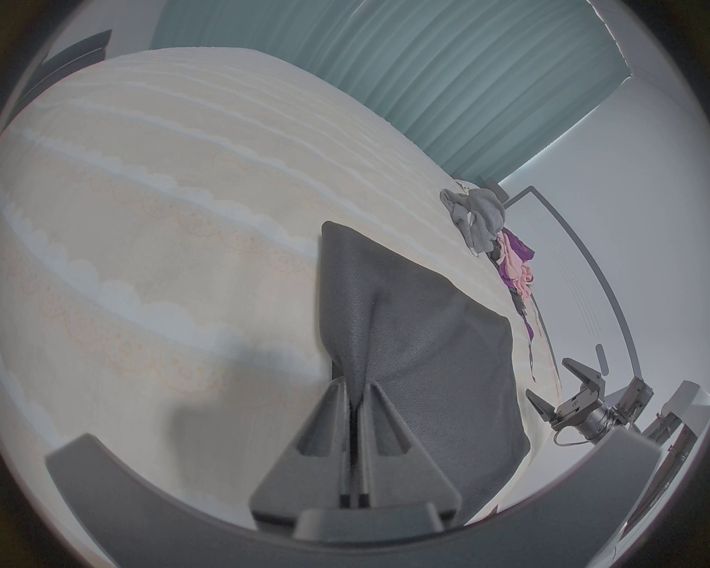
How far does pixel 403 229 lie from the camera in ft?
0.759

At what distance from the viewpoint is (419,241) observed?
0.791 ft

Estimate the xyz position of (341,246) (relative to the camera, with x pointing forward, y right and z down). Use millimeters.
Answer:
(126, -9, -25)

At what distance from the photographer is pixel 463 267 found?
30.7 cm

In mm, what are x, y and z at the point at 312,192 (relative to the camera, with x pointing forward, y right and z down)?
(162, -38, -84)

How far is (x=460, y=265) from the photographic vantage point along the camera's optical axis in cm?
29.9

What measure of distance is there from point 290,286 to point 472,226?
44.8 cm

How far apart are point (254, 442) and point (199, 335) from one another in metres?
0.052

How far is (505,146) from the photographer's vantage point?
1077mm

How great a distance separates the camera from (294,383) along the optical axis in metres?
0.085

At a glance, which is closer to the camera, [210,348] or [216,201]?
[210,348]

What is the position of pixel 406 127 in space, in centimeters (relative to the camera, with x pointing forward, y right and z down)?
(113.4, 38.3, -115.5)

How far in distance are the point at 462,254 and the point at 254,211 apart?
0.354 metres

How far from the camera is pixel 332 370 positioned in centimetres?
9.9

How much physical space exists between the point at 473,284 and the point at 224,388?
1.177 ft

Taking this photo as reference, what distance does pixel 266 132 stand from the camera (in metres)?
0.168

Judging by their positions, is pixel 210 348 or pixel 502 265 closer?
pixel 210 348

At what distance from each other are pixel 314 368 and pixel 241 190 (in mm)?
129

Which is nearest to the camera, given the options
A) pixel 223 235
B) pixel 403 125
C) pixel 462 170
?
pixel 223 235

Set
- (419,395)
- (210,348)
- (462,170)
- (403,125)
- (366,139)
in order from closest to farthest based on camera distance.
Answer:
(210,348)
(419,395)
(366,139)
(403,125)
(462,170)

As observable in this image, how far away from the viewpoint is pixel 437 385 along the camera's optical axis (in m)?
0.132

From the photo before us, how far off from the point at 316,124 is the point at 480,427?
1.491ft

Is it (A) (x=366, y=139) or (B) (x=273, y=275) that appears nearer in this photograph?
(B) (x=273, y=275)
